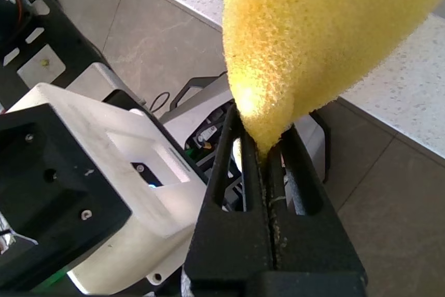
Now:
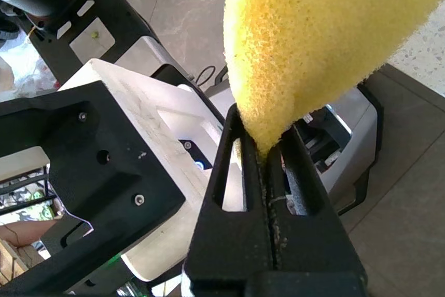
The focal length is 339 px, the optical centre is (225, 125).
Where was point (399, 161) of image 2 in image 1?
[348, 179]
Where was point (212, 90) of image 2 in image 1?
[167, 115]
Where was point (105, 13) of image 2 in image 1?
[55, 41]
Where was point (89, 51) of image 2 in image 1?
[39, 78]
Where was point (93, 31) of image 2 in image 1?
[42, 58]
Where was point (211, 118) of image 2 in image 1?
[163, 141]
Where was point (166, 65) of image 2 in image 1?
[117, 91]
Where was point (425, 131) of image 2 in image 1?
[369, 149]
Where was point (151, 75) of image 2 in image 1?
[102, 99]
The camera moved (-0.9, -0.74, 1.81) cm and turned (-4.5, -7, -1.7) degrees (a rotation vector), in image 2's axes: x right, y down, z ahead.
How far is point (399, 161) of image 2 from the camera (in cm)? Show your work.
Same point in image 1: (348, 179)
Lens distortion: small
Corrected for the turn = (348, 179) rotated by (4.5, 7, 1.7) degrees = (394, 159)
Parallax in x = 394 − 399 = -5 px, too small to triangulate
Depth ≈ 114.9 cm
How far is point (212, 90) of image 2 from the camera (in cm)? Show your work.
Same point in image 1: (167, 115)
Lens distortion: small
Corrected for the turn = (167, 115) rotated by (4.5, 7, 1.7) degrees = (209, 87)
Parallax in x = 209 − 212 = -3 px, too small to triangulate
Depth ≈ 116.6 cm
